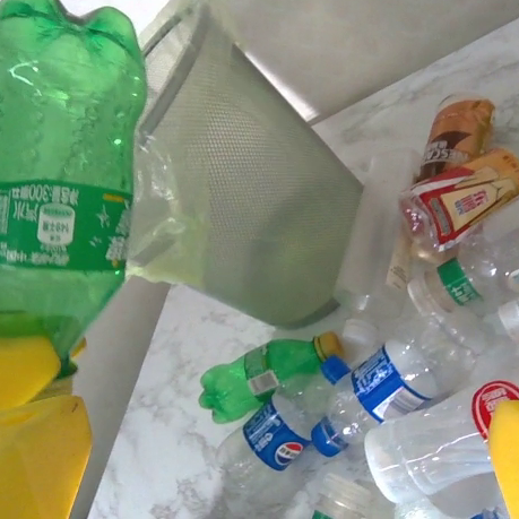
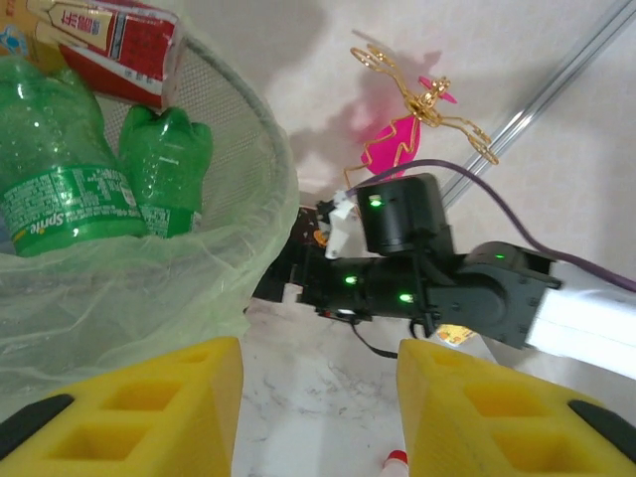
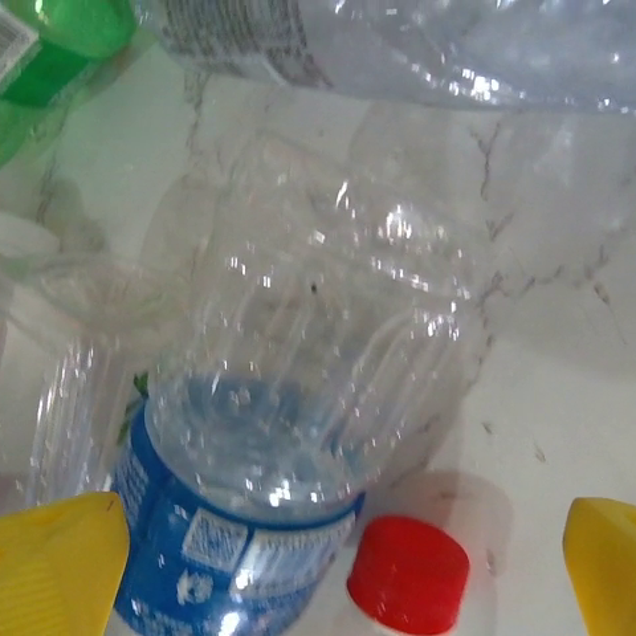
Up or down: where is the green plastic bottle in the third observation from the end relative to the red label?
up
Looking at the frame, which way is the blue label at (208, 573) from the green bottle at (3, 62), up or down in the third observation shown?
down
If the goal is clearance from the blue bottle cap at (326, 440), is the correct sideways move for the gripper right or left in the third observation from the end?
left
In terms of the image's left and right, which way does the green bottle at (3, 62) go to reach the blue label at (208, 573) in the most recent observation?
right
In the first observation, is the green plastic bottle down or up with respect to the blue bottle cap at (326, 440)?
up
